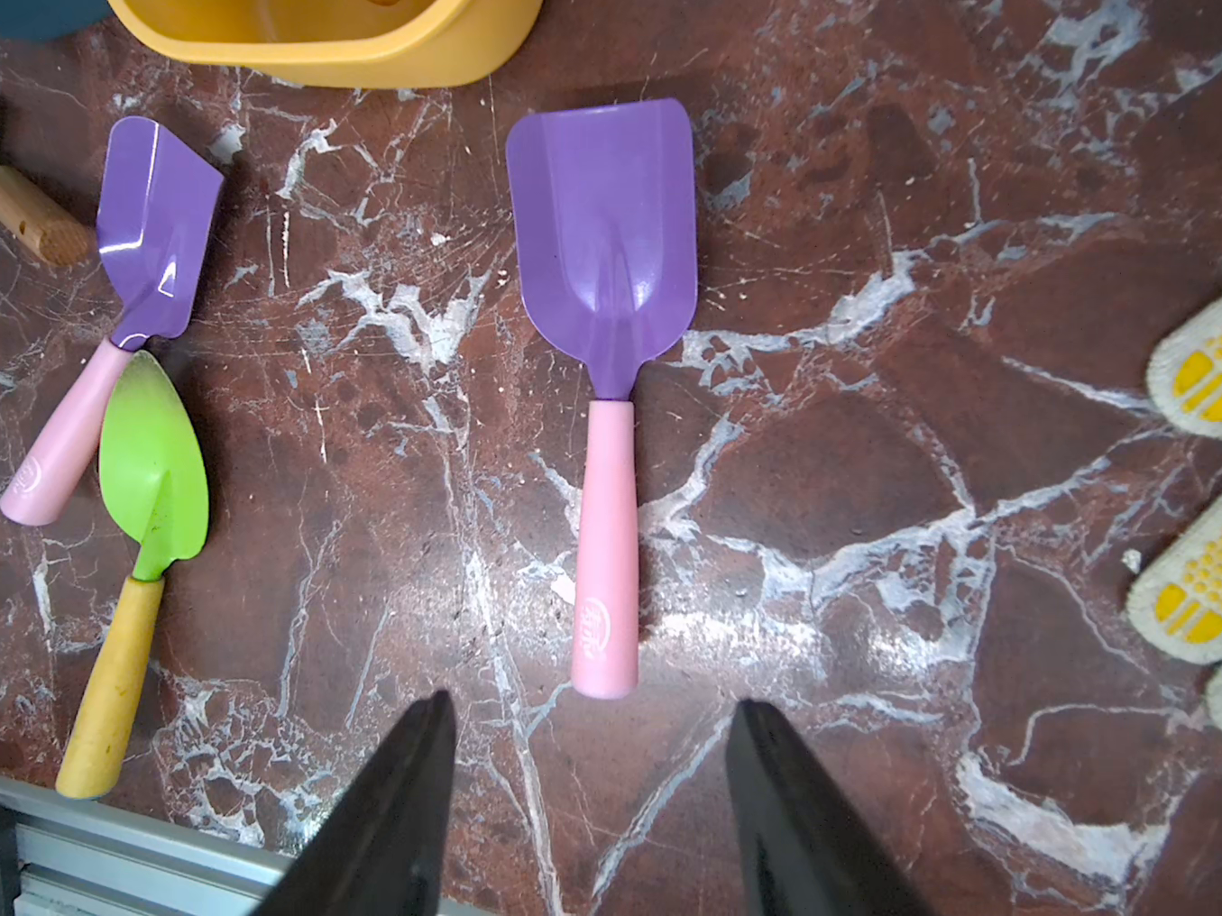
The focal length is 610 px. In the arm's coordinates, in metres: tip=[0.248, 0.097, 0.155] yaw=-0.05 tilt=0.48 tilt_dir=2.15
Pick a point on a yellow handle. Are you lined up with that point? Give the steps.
Yellow handle: pixel (113, 690)
Going straight down, the gripper lands at: (704, 483)
Offset right in the picture ≈ -0.287 m
Offset up in the picture ≈ -0.114 m
Picture right, in the arm's axes = (cos(yaw), sin(yaw)) = (cos(-0.05), sin(-0.05)) = (0.999, -0.050)
Picture up, in the arm's axes = (-sin(yaw), cos(yaw)) = (0.050, 0.999)
Move = offset right × picture right + offset up × picture up = -0.287 × (0.999, -0.050) + (-0.114) × (0.050, 0.999) = (-0.292, -0.100) m
Target = tip + move = (0.248, 0.097) + (-0.292, -0.100) = (-0.044, -0.003) m
Length of the move = √((-0.292)² + (-0.100)²) = 0.309 m
Lined up (within 0.02 m)? 0.309 ≥ 0.02, so no
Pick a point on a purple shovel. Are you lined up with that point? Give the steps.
Purple shovel: pixel (604, 236)
Going straight down, the gripper lands at: (704, 483)
Offset right in the picture ≈ -0.037 m
Offset up in the picture ≈ 0.088 m
Picture right, in the arm's axes = (cos(yaw), sin(yaw)) = (cos(-0.05), sin(-0.05)) = (0.999, -0.050)
Picture up, in the arm's axes = (-sin(yaw), cos(yaw)) = (0.050, 0.999)
Move = offset right × picture right + offset up × picture up = -0.037 × (0.999, -0.050) + 0.088 × (0.050, 0.999) = (-0.033, 0.090) m
Target = tip + move = (0.248, 0.097) + (-0.033, 0.090) = (0.215, 0.187) m
Length of the move = √((-0.033)² + 0.090²) = 0.096 m
Lined up (within 0.02 m)? 0.096 ≥ 0.02, so no
